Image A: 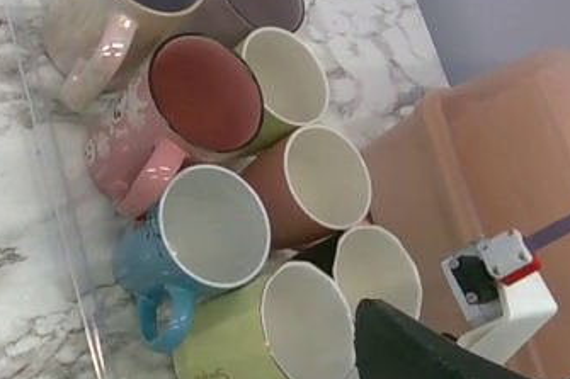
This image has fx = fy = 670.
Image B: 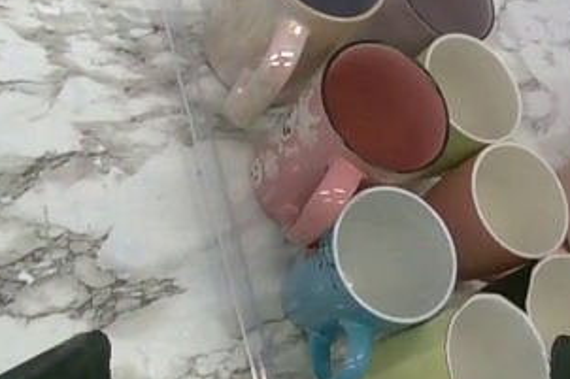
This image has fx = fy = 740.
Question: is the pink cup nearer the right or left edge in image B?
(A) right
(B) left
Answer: (A) right

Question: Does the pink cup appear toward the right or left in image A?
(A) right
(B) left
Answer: (B) left

